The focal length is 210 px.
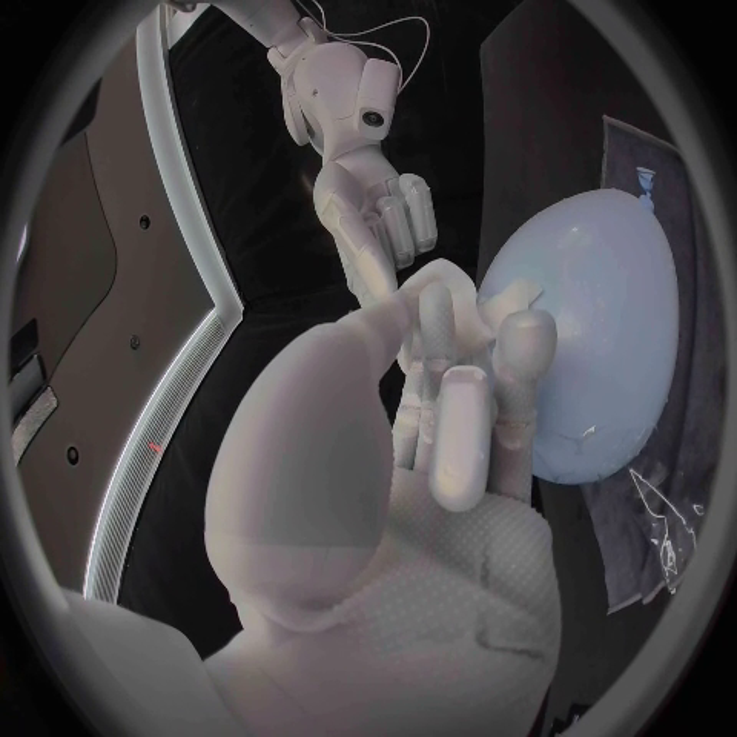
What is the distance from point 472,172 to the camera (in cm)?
67.9

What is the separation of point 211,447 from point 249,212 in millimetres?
1098

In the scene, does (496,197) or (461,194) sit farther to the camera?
(461,194)

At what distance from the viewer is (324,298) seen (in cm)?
122.0

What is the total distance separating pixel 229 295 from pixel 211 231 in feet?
1.36

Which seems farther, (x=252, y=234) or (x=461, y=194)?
(x=252, y=234)

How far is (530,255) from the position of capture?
0.10 metres

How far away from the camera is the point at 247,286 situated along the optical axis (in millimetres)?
1354

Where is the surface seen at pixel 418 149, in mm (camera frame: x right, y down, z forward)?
(204, -757, 690)

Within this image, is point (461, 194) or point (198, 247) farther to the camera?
point (198, 247)

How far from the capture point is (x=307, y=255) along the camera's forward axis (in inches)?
44.11

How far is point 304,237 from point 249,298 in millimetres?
690

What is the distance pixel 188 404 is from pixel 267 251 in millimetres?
931

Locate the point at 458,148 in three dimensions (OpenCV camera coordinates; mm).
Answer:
(366, -745, 638)

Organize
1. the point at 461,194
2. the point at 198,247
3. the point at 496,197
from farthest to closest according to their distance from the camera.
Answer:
the point at 198,247 > the point at 461,194 > the point at 496,197

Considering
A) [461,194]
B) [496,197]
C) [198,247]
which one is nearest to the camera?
[496,197]

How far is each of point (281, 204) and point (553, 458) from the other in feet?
4.32

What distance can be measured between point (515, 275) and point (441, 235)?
93.3 centimetres

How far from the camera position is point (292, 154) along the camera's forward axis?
2.595 feet

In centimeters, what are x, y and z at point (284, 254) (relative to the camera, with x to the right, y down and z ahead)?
(-52.8, -56.9, 114.0)

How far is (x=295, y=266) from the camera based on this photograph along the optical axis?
1176 millimetres

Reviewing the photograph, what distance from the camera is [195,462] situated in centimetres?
77.3

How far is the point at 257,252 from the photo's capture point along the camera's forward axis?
1170mm
